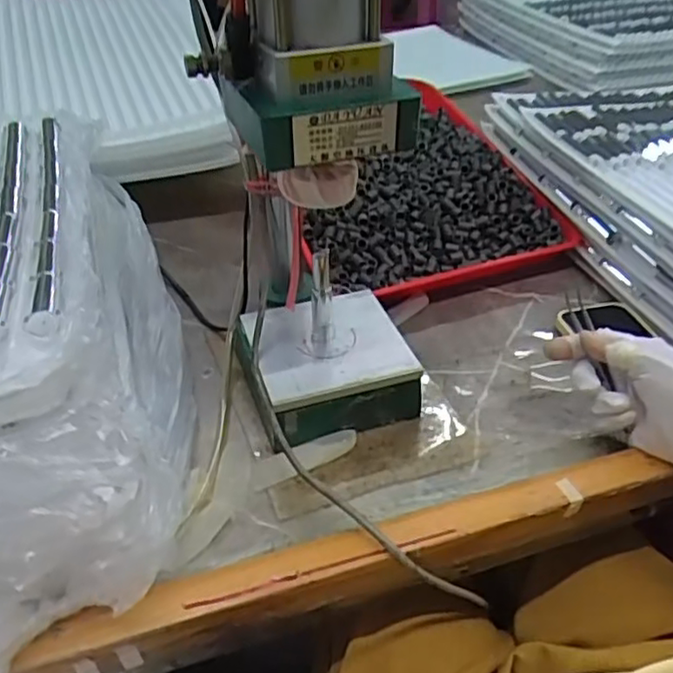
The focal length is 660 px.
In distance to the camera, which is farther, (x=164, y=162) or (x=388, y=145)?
(x=164, y=162)

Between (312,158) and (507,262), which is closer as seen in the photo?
(312,158)

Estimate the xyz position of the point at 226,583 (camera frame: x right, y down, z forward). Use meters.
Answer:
(-0.066, 0.148, 0.395)

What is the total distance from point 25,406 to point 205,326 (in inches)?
12.27

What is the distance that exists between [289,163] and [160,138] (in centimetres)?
37.9

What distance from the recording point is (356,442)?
507 millimetres

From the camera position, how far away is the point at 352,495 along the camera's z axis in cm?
47.4

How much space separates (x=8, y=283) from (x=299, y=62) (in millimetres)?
227

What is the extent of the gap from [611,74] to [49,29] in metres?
0.898

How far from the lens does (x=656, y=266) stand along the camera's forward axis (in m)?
0.612

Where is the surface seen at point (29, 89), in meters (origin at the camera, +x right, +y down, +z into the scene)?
(-0.359, -0.290, 0.776)

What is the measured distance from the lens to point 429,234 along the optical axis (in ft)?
2.304

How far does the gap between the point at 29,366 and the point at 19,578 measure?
0.102 metres

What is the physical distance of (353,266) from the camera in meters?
0.654

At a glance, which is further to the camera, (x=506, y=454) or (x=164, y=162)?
(x=164, y=162)

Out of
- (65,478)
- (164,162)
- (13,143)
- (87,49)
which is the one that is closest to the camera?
(65,478)

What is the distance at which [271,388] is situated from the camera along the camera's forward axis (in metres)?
0.492

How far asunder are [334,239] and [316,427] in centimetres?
23.6

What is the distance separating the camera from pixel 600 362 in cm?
48.8

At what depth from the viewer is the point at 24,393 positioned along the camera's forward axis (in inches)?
12.79

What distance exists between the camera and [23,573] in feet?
1.041

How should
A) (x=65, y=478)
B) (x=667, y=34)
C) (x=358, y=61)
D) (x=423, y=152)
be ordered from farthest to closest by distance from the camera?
(x=667, y=34)
(x=423, y=152)
(x=358, y=61)
(x=65, y=478)

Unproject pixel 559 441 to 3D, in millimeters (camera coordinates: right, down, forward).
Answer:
(174, 82, 510)
